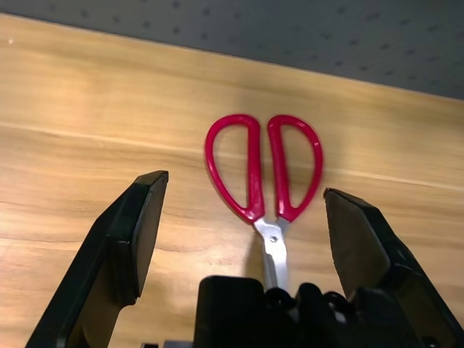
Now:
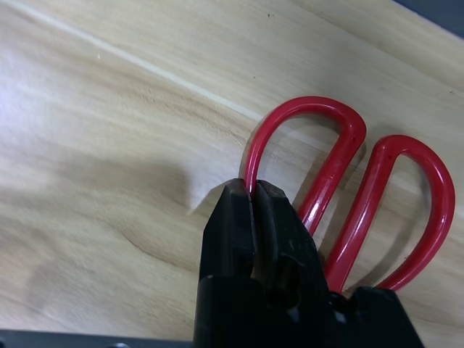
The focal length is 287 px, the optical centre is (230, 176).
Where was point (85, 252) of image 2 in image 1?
hidden
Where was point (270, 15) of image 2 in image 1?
[192, 93]
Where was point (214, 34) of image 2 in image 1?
[164, 112]
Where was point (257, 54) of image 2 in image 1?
[192, 116]
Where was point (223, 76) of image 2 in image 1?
[176, 134]
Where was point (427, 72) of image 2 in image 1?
[296, 96]
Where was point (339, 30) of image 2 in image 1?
[237, 88]
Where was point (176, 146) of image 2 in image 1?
hidden
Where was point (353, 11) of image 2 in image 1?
[242, 76]
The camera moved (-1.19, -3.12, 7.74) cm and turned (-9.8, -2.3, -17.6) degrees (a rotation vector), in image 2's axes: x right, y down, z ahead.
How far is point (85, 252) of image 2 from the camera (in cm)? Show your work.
In image 1: hidden, so can't triangulate
Estimated depth ≈ 11.1 cm
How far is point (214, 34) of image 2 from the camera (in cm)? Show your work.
In image 1: (164, 112)
Lens distortion: small
Corrected for the turn = (164, 112) rotated by (9.8, 2.3, 17.6) degrees = (204, 43)
Shift in x = 204 - 214 = -10 px
Pixels from centre = 204 - 230 = -26 px
Depth = (focal length · move right - pixels from centre · move ahead) / shift = (287 · (-1.19) - (-26) · 7.74) / (-10) = (-341.53 - (-201.24)) / (-10) = -140.29 / (-10) = 14.0 cm
